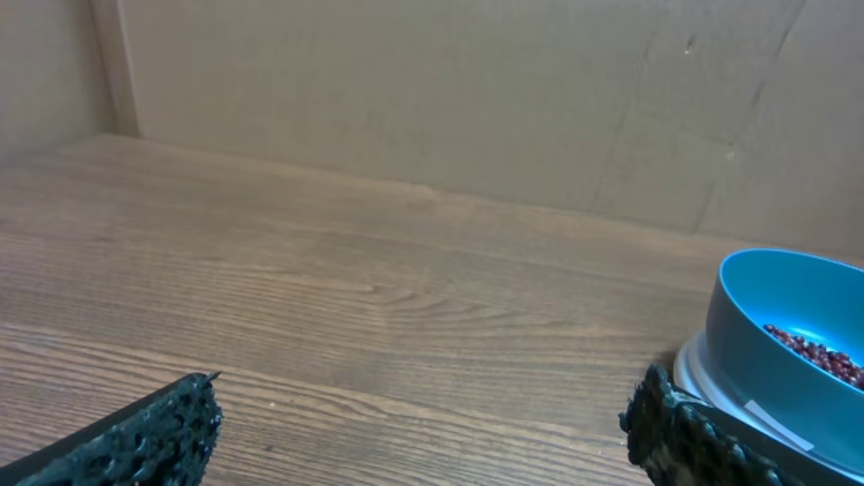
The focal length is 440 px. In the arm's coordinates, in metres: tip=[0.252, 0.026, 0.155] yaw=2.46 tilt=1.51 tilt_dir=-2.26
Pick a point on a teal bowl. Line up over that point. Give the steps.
Teal bowl: at (793, 290)
Where the gripper would land: below the image
Gap right in the image ≈ 0.296 m
Gap up in the image ≈ 0.214 m
Image right, in the arm's axes = (cos(yaw), sin(yaw)) = (cos(2.46), sin(2.46)) = (-0.777, 0.630)
Image up, in the arm's axes = (-sin(yaw), cos(yaw)) = (-0.630, -0.777)
Move = gap right × image right + gap up × image up = 0.296 × (-0.777, 0.630) + 0.214 × (-0.630, -0.777) = (-0.365, 0.020) m
Goal = tip + move = (0.252, 0.026) + (-0.365, 0.020) = (-0.113, 0.046) m
Distance to move = √((-0.365)² + 0.020²) = 0.366 m
Lined up to begin with (within 0.02 m)? 0.366 ≥ 0.02, so no
